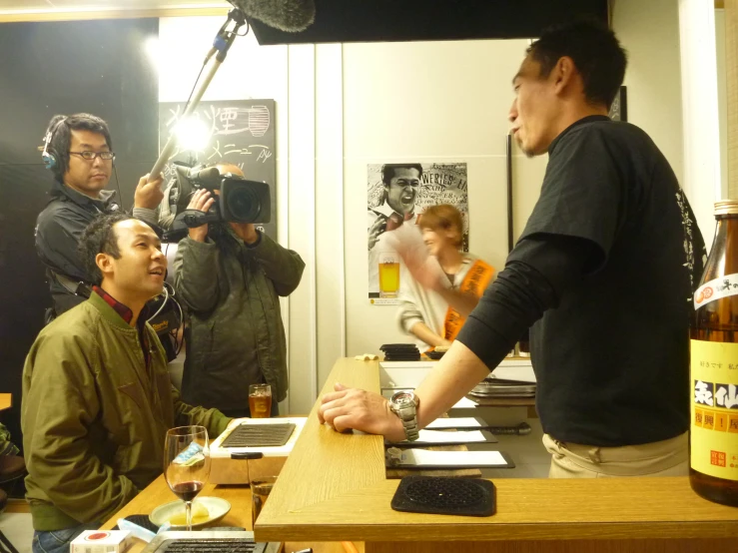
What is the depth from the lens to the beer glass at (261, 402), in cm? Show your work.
Opposite edges: (260, 383), (260, 417)
True size across the line of sight: about 11.3 cm
Size in the image = 417 - 383 = 34 px
Focal length: about 540 px
Distance from the camera = focal length * true size / size in the image = 540 * 11.3 / 34 = 179.5 cm
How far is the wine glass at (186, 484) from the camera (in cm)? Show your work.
Opposite edges: (188, 426), (188, 530)
True size across the line of sight: about 19.8 cm
Size in the image = 530 - 426 = 104 px
Distance from the camera = focal length * true size / size in the image = 540 * 19.8 / 104 = 102.8 cm
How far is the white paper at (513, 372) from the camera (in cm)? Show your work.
Opposite edges: (491, 374), (535, 379)
True size across the line of sight: about 18.0 cm
Size in the image = sqrt((535 - 491)^2 + (379 - 374)^2) = 44 px
Distance from the camera = focal length * true size / size in the image = 540 * 18.0 / 44 = 220.9 cm
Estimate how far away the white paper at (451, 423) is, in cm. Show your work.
Opposite edges: (427, 425), (487, 424)
True size across the line of sight: about 15.6 cm
Size in the image = sqrt((487 - 427)^2 + (425 - 424)^2) = 60 px
Distance from the camera = focal length * true size / size in the image = 540 * 15.6 / 60 = 140.4 cm
